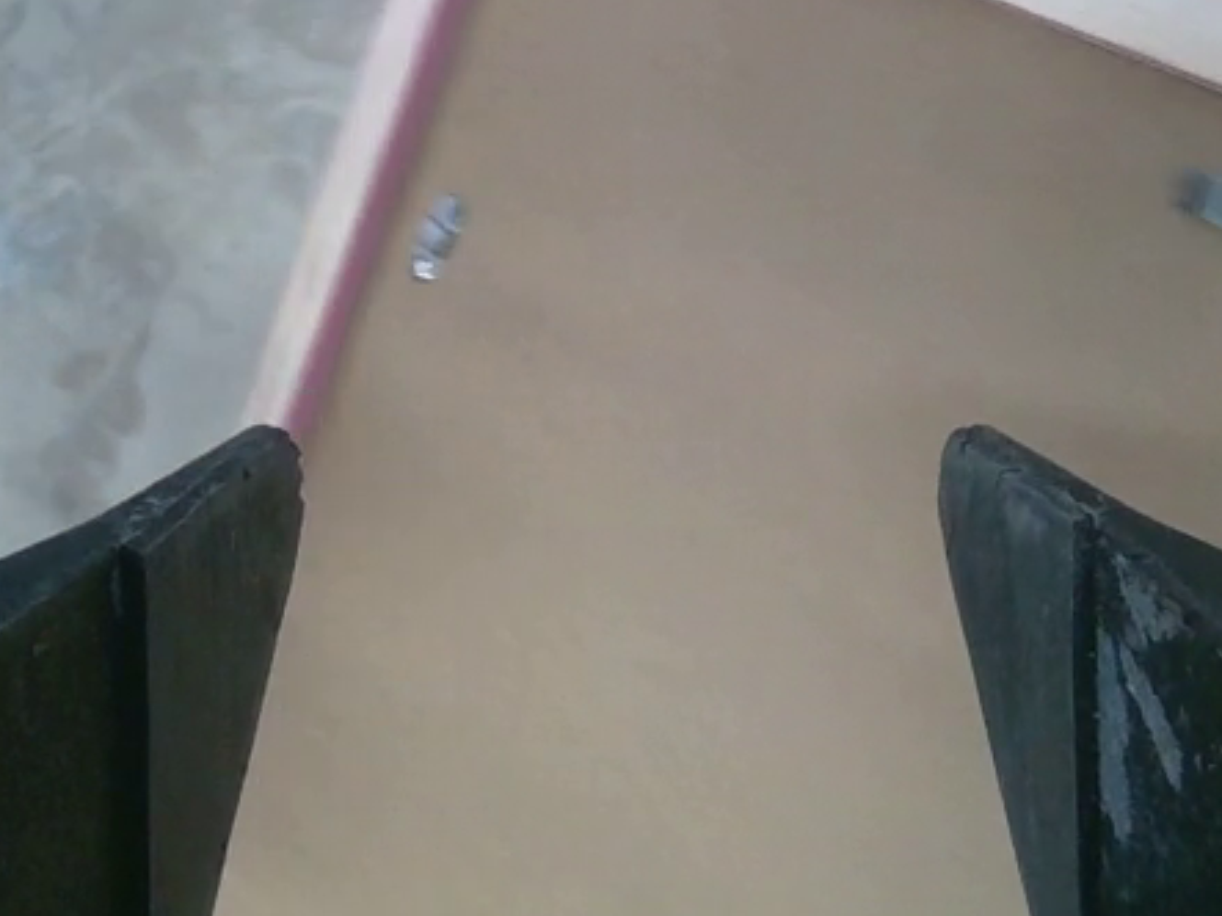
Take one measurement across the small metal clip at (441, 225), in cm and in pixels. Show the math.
True size ≈ 2.2 cm
Edge pixels: (417, 276), (456, 197)
Size in pixels = sqrt((456 - 417)^2 + (276 - 197)^2) = 88 px
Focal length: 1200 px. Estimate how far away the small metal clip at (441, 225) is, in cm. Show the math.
Distance from the camera = focal length * true size / size in pixels = 1200 * 2.2 / 88 = 30.0 cm
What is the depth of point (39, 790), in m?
0.084
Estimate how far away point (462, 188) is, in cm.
28.9
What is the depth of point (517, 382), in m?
0.281
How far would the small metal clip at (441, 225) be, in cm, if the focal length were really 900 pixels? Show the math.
Distance from the camera = focal length * true size / size in pixels = 900 * 2.2 / 88 = 22.5 cm
